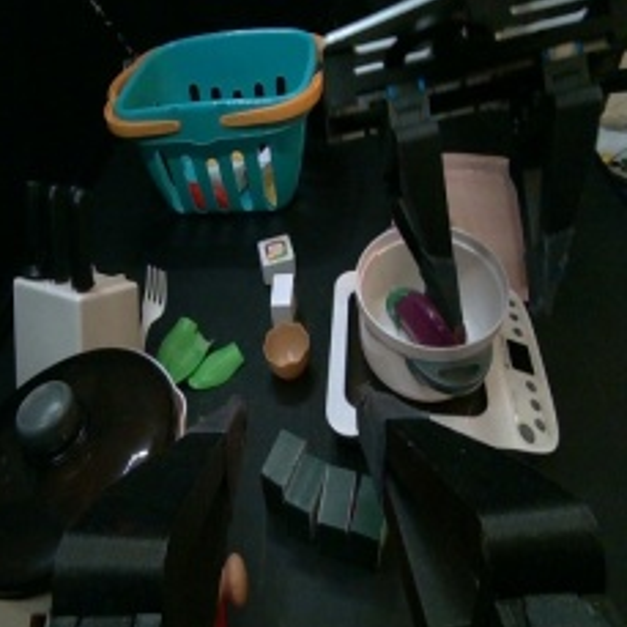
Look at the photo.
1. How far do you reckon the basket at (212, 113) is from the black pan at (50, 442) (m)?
Around 0.354 m, point to point.
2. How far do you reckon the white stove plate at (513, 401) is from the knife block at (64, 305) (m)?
Around 0.339 m, point to point.
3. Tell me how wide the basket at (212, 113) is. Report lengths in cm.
Maybe 22.6 cm.
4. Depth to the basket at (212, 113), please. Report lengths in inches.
18.3 in or so.
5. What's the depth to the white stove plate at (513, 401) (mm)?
It's roughly 329 mm from the lens.
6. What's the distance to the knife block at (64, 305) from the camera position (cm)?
Depth: 30.3 cm.
